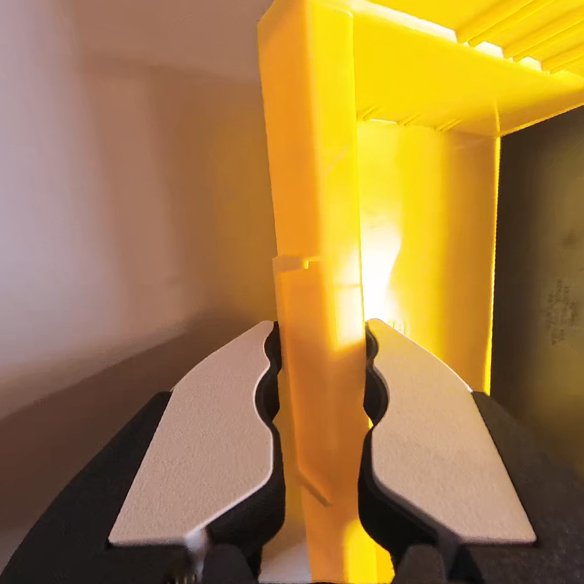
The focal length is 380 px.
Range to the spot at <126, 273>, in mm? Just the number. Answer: 129
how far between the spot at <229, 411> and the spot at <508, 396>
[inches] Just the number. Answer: 7.6
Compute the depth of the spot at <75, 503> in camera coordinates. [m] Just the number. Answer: 0.066
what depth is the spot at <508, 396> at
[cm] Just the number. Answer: 21.0
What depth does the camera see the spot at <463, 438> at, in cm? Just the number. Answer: 7.4
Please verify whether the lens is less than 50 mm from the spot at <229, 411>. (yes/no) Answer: no
